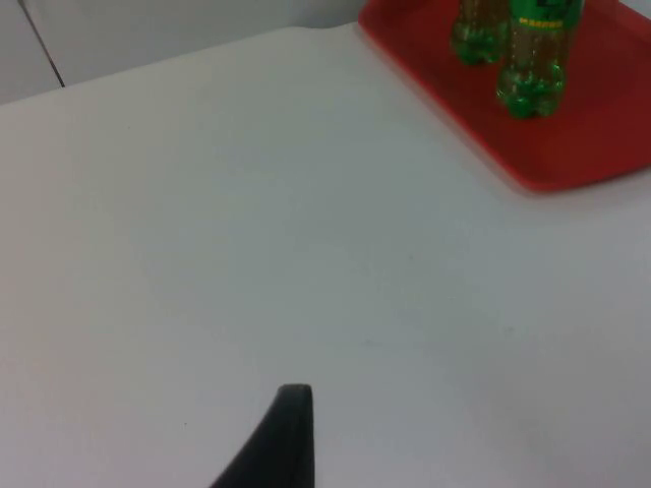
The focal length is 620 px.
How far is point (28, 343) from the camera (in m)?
0.48
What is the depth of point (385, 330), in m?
0.46
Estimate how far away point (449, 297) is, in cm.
47.2
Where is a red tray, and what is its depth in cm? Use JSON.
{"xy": [595, 141], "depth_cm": 56.4}
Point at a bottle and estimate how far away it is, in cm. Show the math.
Location: (543, 24)
Edge pixels: (505, 51), (566, 61)
Size in pixels = √((566 − 505)² + (61 − 51)²) = 62 px
Physical size ≈ 5.4 cm
Depth = focal length × physical size ÷ size in pixels = 620 × 5.4 ÷ 62 = 54.0 cm
